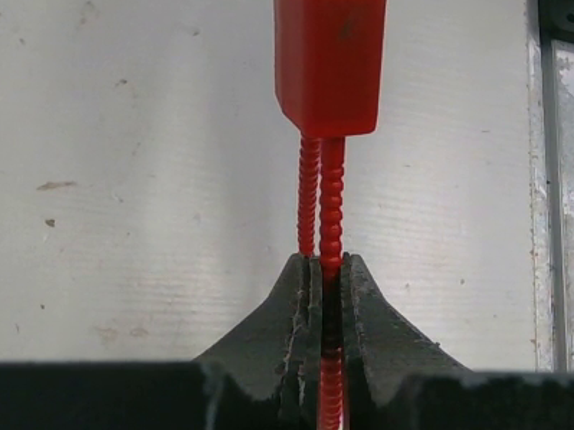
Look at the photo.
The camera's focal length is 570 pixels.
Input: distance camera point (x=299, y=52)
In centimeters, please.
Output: 11.1
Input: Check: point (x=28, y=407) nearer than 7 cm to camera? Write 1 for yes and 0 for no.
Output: 1
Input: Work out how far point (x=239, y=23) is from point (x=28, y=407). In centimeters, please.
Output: 27.4
